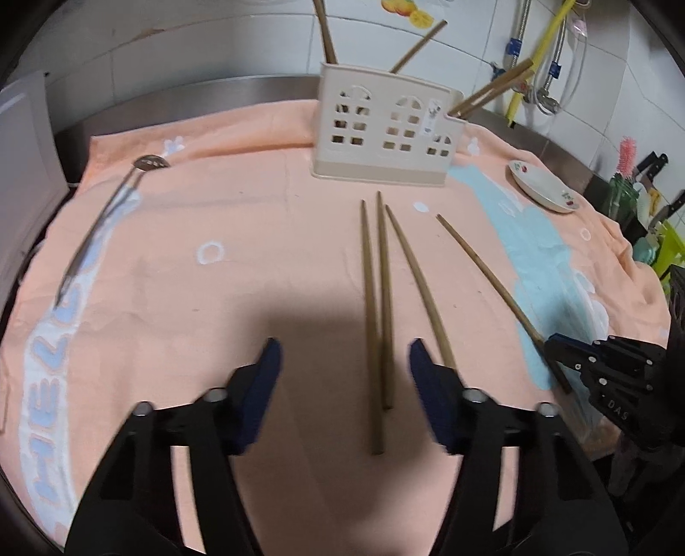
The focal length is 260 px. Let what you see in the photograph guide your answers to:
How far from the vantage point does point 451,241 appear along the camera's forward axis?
26.2 centimetres

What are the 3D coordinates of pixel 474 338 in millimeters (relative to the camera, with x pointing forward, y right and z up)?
(185, 101, -49)

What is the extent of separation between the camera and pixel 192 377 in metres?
0.135

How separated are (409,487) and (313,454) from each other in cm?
5.9

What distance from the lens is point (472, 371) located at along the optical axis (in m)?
0.166

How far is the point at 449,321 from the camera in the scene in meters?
0.193

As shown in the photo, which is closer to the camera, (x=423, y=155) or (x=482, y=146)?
(x=423, y=155)

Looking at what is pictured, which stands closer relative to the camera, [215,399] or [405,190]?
[215,399]

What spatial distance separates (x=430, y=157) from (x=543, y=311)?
23.3 cm

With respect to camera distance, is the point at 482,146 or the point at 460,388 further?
the point at 482,146

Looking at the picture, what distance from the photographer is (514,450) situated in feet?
0.407

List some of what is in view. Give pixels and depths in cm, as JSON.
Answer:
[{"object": "slotted spoon", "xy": [150, 162], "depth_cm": 25.1}]

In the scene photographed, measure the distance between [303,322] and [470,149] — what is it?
1.649ft

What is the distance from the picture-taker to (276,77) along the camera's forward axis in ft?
0.964

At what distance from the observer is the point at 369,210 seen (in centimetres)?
27.6

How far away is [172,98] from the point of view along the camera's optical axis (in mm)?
258

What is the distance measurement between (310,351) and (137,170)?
1.055 feet

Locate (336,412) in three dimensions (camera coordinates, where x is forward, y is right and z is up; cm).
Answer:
(13.8, -0.5, -7.9)
